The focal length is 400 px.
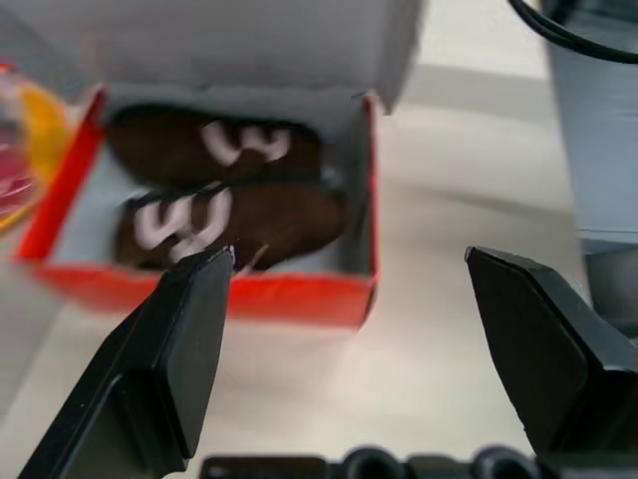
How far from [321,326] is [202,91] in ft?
0.600

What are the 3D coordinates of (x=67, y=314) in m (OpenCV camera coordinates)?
(-0.176, 0.052, 0.270)

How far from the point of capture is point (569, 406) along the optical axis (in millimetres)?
65

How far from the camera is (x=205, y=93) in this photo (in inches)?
10.86

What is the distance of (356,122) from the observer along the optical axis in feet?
0.935

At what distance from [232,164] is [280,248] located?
0.072m

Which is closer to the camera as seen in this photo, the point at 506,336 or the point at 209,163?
the point at 506,336

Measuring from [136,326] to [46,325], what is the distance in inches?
10.26

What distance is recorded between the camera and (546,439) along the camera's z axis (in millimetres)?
70

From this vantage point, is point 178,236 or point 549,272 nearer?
point 549,272

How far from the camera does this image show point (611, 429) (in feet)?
0.202

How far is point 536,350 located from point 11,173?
0.346 meters

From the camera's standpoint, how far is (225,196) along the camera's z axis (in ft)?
0.833

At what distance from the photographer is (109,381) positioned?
0.190 ft

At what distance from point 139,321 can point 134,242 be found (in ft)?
0.685

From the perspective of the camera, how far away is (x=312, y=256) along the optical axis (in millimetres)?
280

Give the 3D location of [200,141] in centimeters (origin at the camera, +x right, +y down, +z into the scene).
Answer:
(-8.5, -6.9, 27.8)

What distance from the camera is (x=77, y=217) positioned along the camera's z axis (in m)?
0.264

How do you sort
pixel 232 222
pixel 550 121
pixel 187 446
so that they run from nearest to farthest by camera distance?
pixel 187 446 → pixel 232 222 → pixel 550 121

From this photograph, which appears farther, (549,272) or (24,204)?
(24,204)

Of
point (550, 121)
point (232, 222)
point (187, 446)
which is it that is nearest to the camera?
point (187, 446)

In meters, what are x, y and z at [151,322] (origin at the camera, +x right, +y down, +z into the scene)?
(-0.029, 0.014, 0.067)

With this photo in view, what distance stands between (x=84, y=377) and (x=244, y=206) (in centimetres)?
19.6
